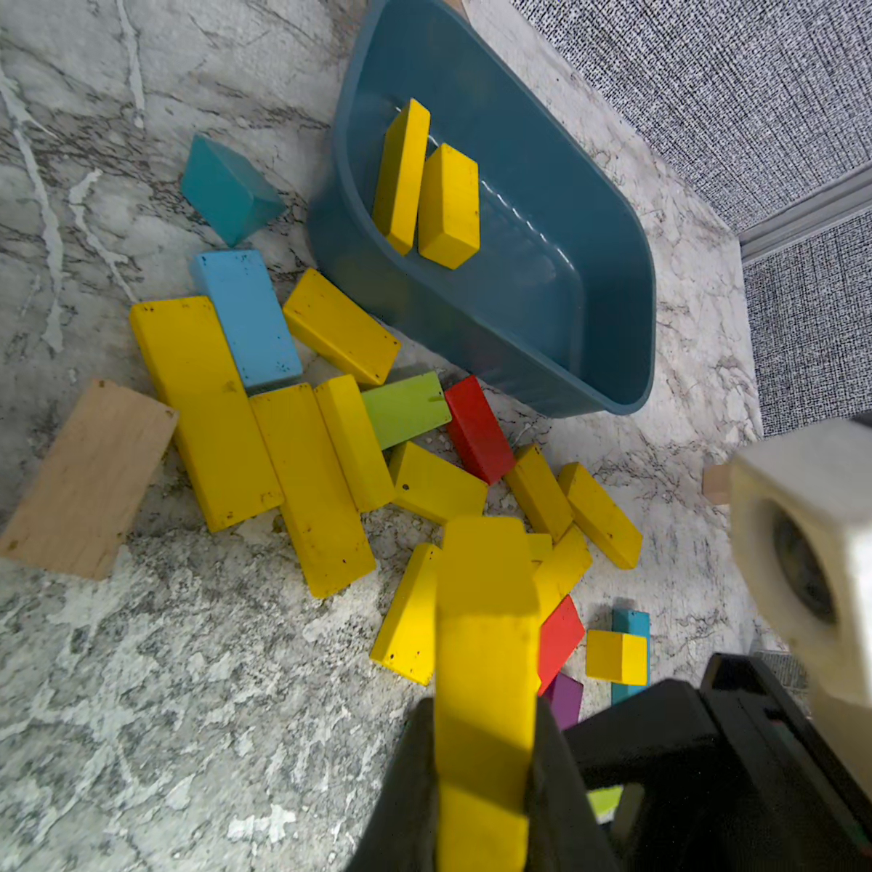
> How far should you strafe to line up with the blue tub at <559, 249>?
0.070 m to the right
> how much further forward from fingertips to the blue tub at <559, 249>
approx. 0.349 m
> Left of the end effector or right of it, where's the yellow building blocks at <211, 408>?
left
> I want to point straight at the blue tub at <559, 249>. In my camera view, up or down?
up
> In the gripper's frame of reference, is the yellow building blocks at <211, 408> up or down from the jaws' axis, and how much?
0.011 m up
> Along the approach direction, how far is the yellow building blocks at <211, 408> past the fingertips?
approx. 0.120 m
